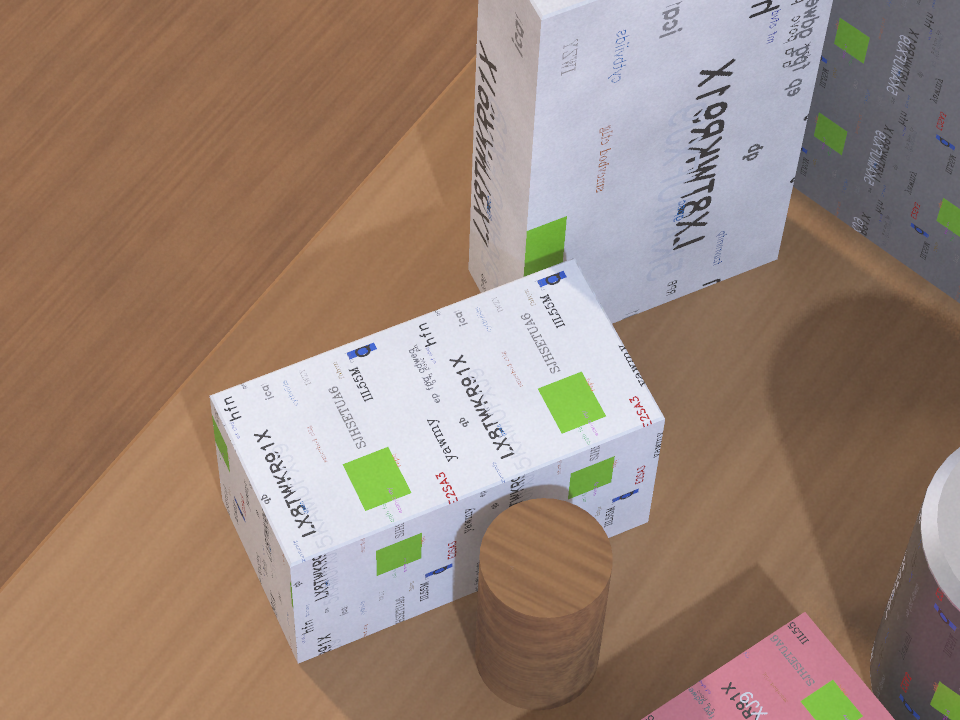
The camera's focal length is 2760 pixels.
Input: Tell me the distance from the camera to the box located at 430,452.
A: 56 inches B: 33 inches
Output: B
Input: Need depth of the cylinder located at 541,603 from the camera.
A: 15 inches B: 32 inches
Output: B
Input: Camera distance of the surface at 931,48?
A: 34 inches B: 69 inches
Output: A
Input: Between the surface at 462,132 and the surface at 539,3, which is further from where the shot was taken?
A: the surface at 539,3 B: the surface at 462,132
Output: B
